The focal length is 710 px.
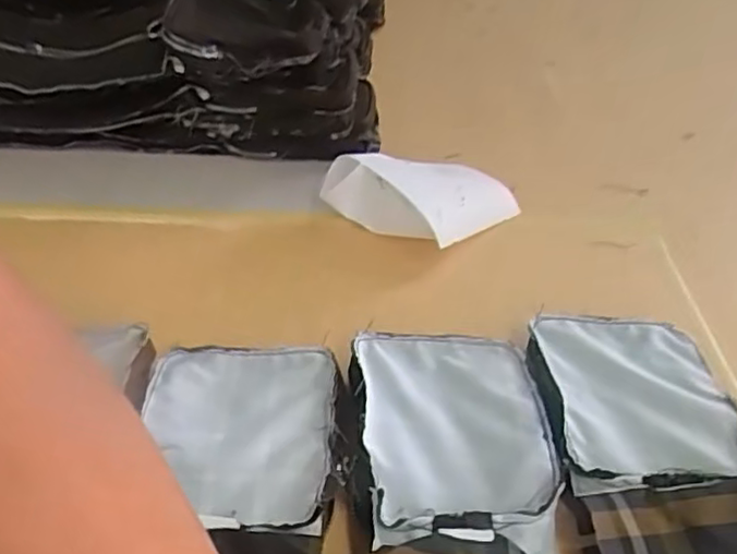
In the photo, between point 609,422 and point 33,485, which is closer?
point 33,485

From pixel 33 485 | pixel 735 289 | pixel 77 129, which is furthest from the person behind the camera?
pixel 77 129

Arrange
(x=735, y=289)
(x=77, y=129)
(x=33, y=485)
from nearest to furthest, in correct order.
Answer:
(x=33, y=485) < (x=735, y=289) < (x=77, y=129)

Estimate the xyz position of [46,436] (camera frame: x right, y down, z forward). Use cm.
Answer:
(-9.7, 4.8, 21.1)

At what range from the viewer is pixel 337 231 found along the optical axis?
56.6 centimetres

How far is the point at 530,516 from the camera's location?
0.369 meters

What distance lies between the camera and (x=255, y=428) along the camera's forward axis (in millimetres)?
415

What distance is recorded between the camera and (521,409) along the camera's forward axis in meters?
0.419

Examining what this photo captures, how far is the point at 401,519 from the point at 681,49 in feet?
2.578

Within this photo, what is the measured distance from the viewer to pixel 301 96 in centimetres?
59.6

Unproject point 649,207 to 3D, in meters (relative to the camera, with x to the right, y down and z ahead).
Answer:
(0.231, -0.057, 0.579)

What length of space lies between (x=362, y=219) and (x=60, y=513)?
38.0cm

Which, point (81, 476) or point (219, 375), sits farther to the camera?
point (219, 375)

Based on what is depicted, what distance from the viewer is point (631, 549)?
35.0cm

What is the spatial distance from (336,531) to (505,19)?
0.703 metres

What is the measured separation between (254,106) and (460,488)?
361mm

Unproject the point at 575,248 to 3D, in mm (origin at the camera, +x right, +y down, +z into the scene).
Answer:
(167, -23, 571)

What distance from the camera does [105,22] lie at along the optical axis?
64.2 centimetres

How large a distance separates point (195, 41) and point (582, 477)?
435 millimetres

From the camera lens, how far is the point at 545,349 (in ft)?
1.486

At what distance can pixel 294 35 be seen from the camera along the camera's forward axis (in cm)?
59.0

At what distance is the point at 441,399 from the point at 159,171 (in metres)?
0.358
